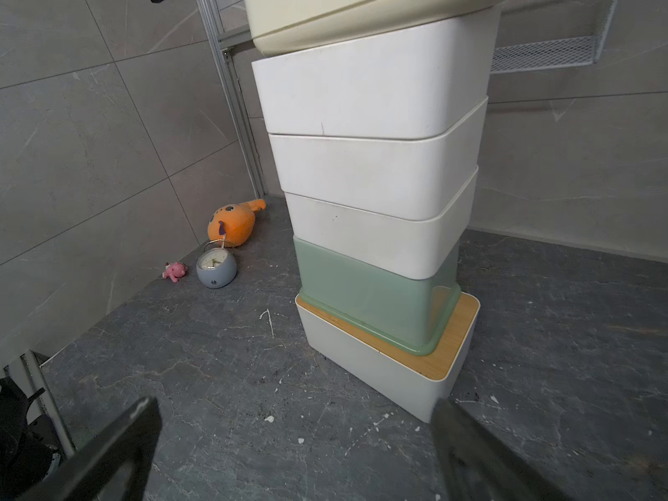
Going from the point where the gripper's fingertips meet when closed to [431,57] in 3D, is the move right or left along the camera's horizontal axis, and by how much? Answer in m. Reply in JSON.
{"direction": "right", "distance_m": 0.067}

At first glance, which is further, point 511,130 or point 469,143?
point 511,130

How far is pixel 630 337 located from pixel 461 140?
388 millimetres

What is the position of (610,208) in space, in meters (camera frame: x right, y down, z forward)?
(0.452, -0.065, 0.530)

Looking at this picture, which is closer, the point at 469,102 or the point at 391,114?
the point at 391,114

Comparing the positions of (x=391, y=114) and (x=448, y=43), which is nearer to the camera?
(x=448, y=43)

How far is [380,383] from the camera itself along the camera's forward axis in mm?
367

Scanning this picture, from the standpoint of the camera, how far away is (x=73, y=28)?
0.494m

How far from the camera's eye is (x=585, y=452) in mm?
329

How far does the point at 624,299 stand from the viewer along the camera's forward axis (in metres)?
0.464

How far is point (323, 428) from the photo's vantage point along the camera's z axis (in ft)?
1.186

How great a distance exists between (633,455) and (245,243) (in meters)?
0.695

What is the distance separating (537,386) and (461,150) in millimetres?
309

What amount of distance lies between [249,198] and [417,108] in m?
0.848

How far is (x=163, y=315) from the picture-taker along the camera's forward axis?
21.73 inches

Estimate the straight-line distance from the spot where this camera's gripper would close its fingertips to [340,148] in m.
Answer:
0.192

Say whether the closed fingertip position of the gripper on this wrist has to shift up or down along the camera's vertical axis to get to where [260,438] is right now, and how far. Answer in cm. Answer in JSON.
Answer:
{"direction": "down", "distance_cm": 17.9}

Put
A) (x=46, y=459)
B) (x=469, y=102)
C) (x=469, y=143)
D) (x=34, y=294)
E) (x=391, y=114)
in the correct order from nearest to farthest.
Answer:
(x=391, y=114)
(x=469, y=102)
(x=469, y=143)
(x=46, y=459)
(x=34, y=294)

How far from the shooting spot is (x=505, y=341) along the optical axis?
433 millimetres

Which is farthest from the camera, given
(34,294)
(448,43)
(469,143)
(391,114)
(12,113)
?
(34,294)

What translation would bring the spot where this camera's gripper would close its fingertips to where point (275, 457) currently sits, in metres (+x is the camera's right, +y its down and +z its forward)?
(-0.063, 0.188, 0.245)

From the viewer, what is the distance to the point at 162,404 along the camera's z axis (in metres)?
0.403

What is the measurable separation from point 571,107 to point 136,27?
85.7cm

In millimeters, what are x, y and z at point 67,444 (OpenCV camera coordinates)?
(-392, 266, 365)

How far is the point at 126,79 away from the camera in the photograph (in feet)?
1.926

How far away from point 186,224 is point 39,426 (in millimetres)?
513

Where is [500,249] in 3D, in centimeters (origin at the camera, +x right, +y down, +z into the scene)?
(30.8, -0.1, 57.4)
